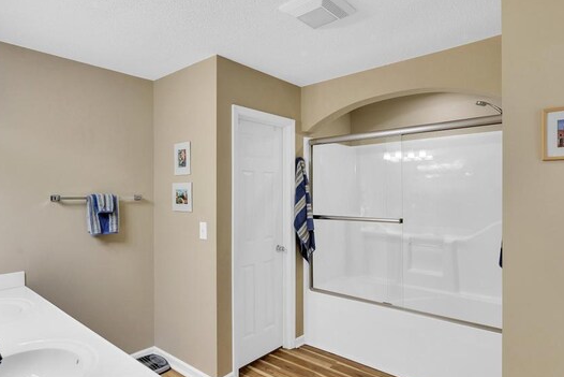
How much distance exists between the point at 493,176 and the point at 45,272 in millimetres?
3358

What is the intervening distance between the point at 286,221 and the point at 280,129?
0.86 metres

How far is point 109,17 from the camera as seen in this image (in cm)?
209

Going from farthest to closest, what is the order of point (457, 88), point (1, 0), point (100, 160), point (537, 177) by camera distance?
point (100, 160), point (457, 88), point (1, 0), point (537, 177)

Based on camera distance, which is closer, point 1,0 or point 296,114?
point 1,0

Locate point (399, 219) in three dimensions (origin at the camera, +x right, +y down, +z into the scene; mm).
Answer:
(1009, 266, 2985)

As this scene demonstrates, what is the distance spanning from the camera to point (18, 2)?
1.94 metres

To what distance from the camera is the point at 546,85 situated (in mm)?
1194

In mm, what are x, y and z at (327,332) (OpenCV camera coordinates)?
(423, 1321, 3231)

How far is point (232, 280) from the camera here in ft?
8.95

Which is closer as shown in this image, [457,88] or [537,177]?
[537,177]

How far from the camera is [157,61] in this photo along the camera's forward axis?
109 inches

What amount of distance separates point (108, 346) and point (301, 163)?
224 centimetres

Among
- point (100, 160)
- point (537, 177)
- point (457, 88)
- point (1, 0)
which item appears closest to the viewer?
point (537, 177)

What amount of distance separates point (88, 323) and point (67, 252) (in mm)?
587

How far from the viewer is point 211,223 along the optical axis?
265 centimetres

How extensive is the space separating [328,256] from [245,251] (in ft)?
2.88

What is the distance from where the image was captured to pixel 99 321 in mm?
2848

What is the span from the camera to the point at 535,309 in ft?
3.95

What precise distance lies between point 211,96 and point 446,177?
1.95 meters

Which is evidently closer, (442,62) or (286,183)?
(442,62)

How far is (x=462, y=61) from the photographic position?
7.80 ft

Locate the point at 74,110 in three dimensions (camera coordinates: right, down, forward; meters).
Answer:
(-1.56, -0.59, 2.72)
